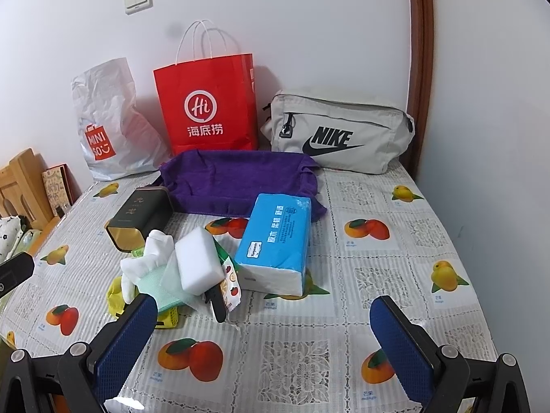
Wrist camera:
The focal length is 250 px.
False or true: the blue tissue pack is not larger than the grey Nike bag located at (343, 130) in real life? true
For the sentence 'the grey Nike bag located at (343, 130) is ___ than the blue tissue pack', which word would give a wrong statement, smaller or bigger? smaller
